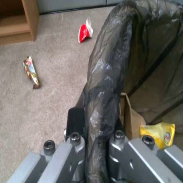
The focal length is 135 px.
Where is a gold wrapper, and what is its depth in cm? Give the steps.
Pixel: (32, 72)
Endpoints: (26, 58), (36, 88)
Size in the image = √((36 - 26)² + (88 - 58)²) = 32 px
Physical size ≈ 17.5 cm
Depth = focal length × physical size / size in the image = 135 × 17.5 / 32 = 73.8 cm
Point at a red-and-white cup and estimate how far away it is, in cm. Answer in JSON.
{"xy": [85, 29], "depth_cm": 88.1}
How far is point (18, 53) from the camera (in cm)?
88.8
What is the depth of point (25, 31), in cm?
91.1
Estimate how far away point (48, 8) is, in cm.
112.1
